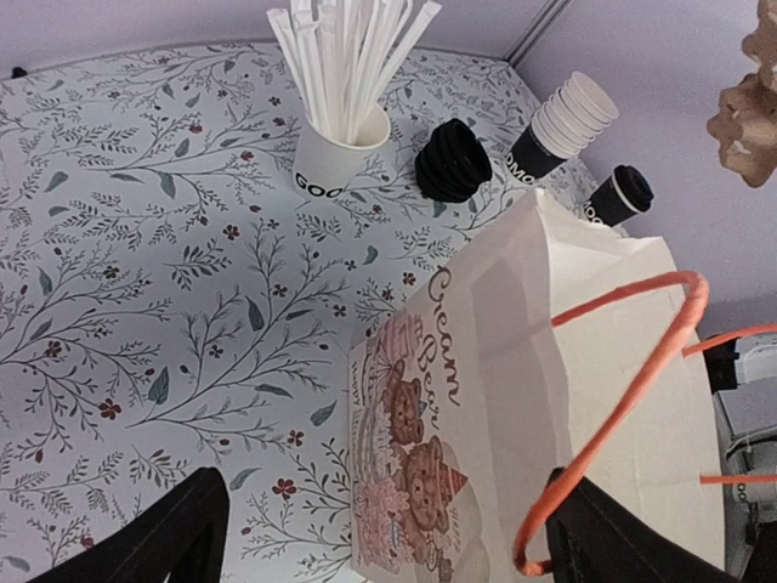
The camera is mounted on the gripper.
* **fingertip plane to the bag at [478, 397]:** 77 millimetres
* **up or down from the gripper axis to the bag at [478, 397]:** Down
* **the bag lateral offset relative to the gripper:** Right by 41 millimetres
